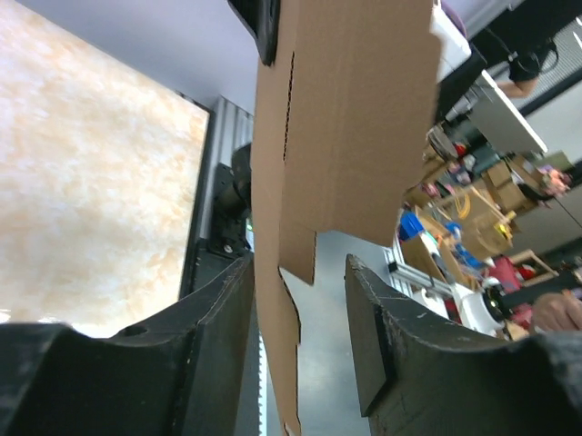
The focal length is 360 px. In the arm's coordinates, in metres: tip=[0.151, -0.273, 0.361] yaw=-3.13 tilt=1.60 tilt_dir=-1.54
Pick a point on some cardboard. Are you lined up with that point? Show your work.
Cardboard: at (346, 94)
Going straight down, the gripper lands at: (89, 419)
Gap right in the picture ≈ -0.032 m, ignoring height (the point only appears right of the landing spot because of the viewpoint)
Gap up in the picture ≈ 0.010 m
Picture right, in the arm's axes = (cos(yaw), sin(yaw)) = (cos(-3.13), sin(-3.13)) = (-1.000, -0.012)
Picture up, in the arm's axes = (-sin(yaw), cos(yaw)) = (0.012, -1.000)
Move = gap right × picture right + gap up × picture up = -0.032 × (-1.000, -0.012) + 0.010 × (0.012, -1.000) = (0.032, -0.010) m
Goal = tip + move = (0.151, -0.273) + (0.032, -0.010) = (0.183, -0.283) m
Length of the move = √(0.032² + (-0.010)²) = 0.034 m
Lined up (within 0.02 m)? 0.034 ≥ 0.02, so no
